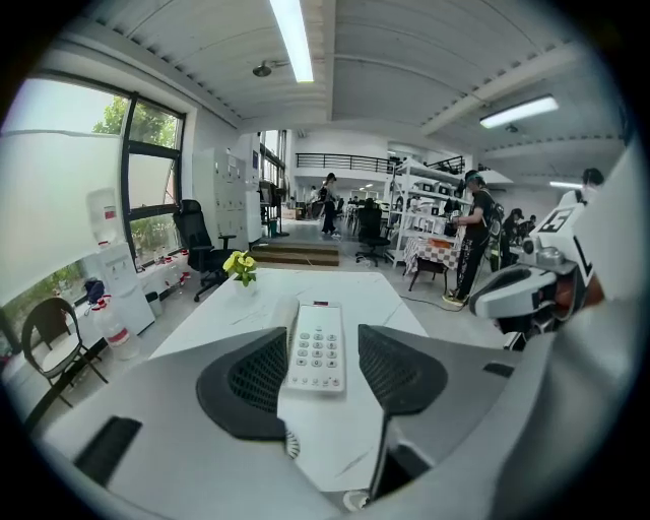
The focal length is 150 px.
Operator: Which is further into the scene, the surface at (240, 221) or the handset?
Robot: The surface at (240, 221).
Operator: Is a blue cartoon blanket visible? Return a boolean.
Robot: False
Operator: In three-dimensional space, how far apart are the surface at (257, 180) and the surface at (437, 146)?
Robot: 4.61 m.
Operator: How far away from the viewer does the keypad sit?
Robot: 0.29 m.
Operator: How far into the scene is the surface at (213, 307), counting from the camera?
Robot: 0.43 m.
